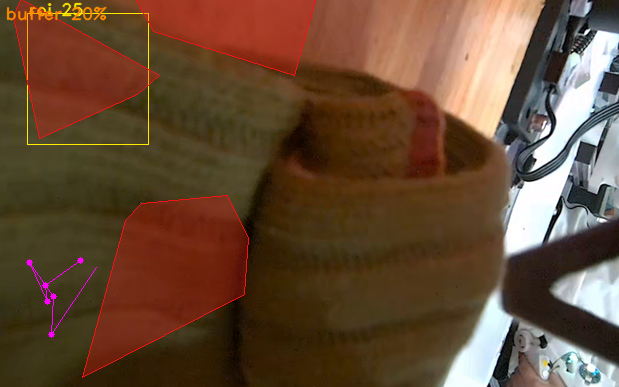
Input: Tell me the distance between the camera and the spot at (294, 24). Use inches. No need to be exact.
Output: 3 in
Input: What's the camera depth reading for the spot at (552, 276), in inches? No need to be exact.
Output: 4 in
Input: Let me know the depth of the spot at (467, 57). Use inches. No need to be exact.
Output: 5 in
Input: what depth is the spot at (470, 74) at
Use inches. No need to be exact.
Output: 6 in
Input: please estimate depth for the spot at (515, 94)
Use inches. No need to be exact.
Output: 8 in
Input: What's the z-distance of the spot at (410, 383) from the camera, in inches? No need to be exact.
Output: 3 in
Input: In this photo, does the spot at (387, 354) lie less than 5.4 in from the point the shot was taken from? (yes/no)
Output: yes
